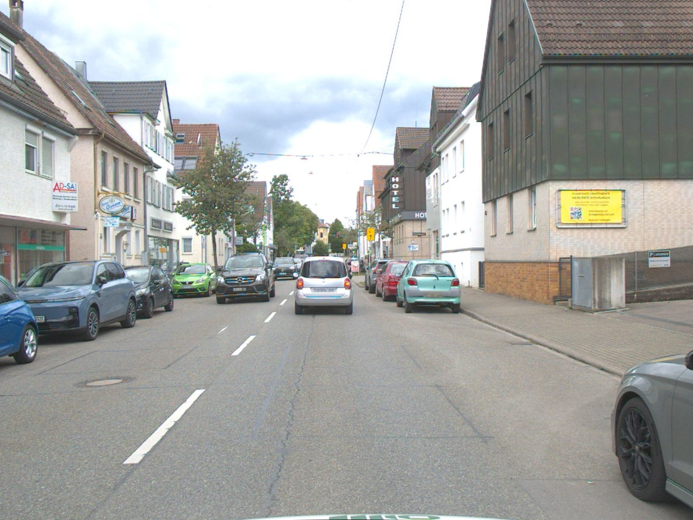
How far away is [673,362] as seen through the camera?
186 inches

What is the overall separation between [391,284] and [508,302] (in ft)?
13.6

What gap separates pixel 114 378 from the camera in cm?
978

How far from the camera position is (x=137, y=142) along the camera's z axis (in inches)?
1438

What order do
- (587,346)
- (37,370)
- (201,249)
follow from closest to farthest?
(37,370) < (587,346) < (201,249)

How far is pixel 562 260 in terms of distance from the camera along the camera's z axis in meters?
20.4

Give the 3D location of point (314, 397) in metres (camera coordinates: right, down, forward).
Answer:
(-0.37, 1.49, 7.99)

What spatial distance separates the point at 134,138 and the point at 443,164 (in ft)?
54.8

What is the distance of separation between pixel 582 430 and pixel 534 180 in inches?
636

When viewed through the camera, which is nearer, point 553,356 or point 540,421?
point 540,421

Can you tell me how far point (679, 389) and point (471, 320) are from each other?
14.6m

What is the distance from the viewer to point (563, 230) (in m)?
20.4

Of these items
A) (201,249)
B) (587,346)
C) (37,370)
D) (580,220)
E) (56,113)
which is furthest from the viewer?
(201,249)

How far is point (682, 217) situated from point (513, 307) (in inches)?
218

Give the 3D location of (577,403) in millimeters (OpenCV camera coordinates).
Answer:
(2560, 1518, 7758)

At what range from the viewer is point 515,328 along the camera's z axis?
15824 millimetres

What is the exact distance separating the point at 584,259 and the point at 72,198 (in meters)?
16.9

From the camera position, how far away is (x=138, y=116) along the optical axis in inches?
1431

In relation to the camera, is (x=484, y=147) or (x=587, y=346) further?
(x=484, y=147)

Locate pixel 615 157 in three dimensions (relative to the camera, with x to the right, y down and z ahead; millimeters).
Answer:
(7863, -2855, 20428)

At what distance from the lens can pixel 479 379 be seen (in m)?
9.24

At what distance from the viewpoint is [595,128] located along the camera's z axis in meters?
20.4

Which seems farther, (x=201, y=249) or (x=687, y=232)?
(x=201, y=249)
